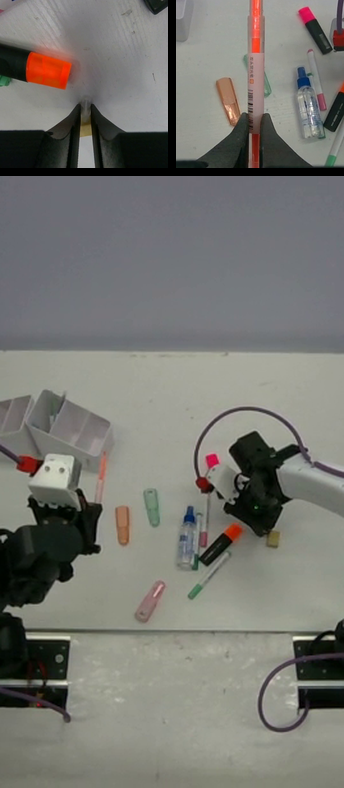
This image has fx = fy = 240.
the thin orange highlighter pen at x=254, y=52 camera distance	13 centimetres.
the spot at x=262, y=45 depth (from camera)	13 centimetres.
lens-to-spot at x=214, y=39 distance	45 centimetres.
